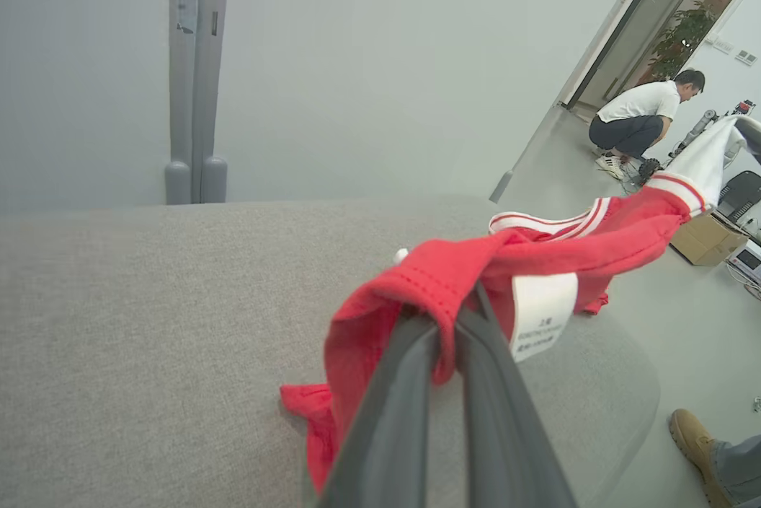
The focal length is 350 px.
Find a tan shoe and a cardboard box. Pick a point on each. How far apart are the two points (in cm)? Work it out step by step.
Tan shoe: at (692, 439), depth ≈ 88.7 cm
Cardboard box: at (709, 237), depth ≈ 215.6 cm
Difference in the image plane ≈ 120.2 cm
Depth difference = 215.6 - 88.7 = 126.9 cm
Straight-line distance = √(difference in the image plane² + depth difference²) = √(120.2² + 126.9²) = 174.8 cm
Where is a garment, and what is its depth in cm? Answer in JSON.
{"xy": [651, 99], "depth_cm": 292.4}
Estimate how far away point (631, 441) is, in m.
0.43
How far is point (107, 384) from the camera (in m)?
0.24
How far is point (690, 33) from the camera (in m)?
3.45
